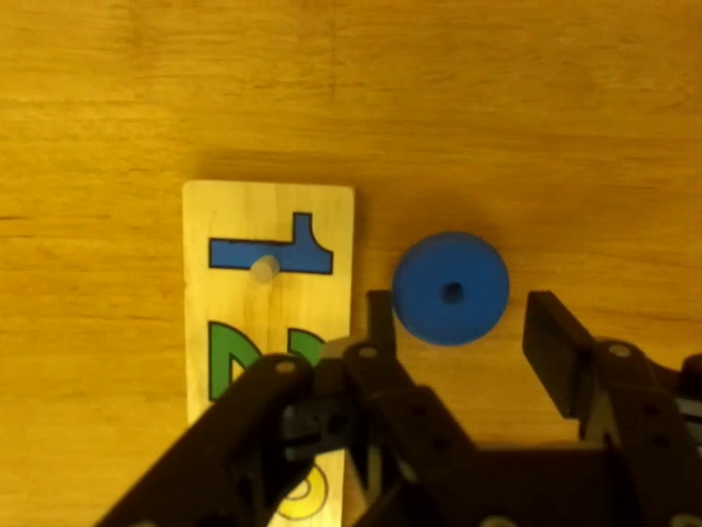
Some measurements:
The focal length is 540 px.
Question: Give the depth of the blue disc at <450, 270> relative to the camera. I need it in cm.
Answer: 16.6 cm.

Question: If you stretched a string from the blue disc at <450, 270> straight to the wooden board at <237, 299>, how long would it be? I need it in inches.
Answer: 2.8 in.

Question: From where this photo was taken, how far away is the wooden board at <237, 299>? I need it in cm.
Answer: 17.8 cm.

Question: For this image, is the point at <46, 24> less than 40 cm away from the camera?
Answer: Yes.

